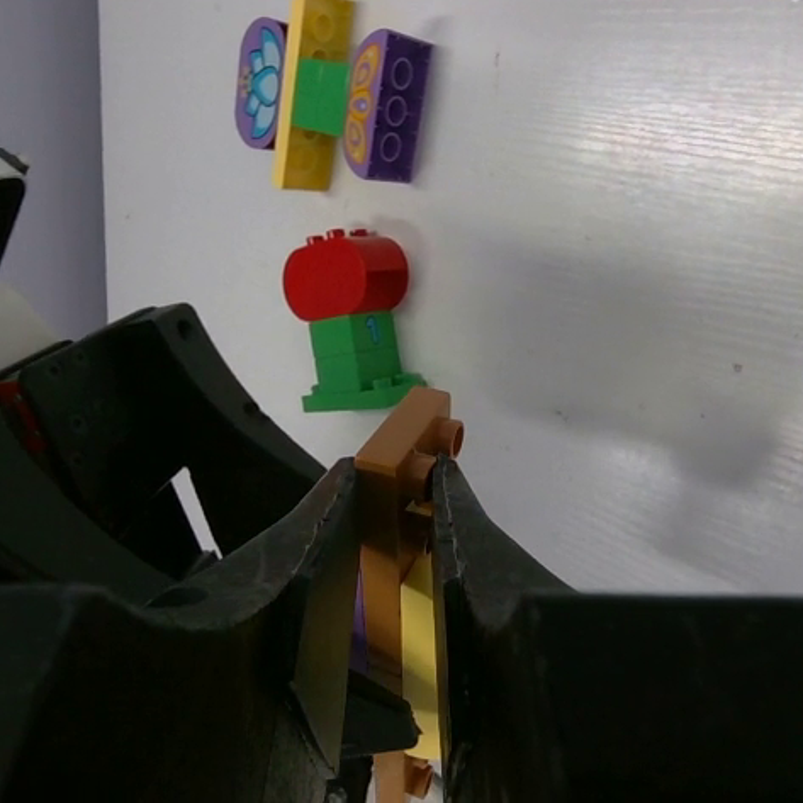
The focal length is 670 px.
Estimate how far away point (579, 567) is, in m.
0.30
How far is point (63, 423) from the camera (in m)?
0.17
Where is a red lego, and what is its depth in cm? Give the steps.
Location: (342, 275)
Edge pixels: (339, 230), (350, 313)
Apparent span = √((350 - 339)² + (313 - 230)²) = 84 px
Physical span ≈ 4.2 cm
Distance from the camera = focal length × physical span / apparent span = 670 × 4.2 / 84 = 33.5 cm
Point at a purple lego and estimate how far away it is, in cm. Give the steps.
Location: (391, 65)
Edge pixels: (373, 178), (396, 32)
Apparent span = √((396 - 373)² + (178 - 32)²) = 148 px
Physical span ≈ 6.2 cm
Distance from the camera = focal length × physical span / apparent span = 670 × 6.2 / 148 = 28.1 cm
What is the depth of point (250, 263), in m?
0.42
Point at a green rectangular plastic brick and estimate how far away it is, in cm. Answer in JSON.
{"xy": [318, 80], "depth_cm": 31.4}
